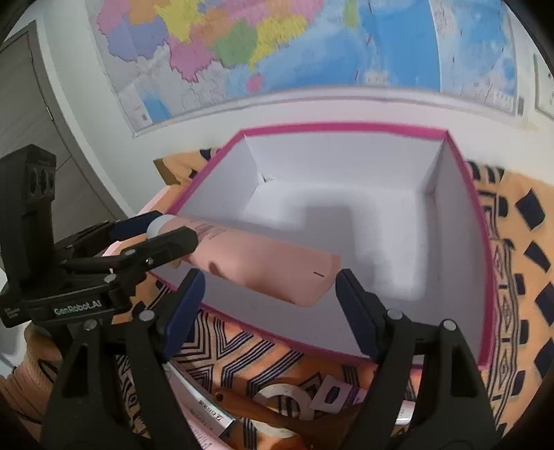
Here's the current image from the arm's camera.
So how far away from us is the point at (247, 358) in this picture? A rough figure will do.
184 mm.
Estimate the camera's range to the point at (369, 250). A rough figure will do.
226 mm.
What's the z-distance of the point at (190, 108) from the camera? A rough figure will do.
390 mm.
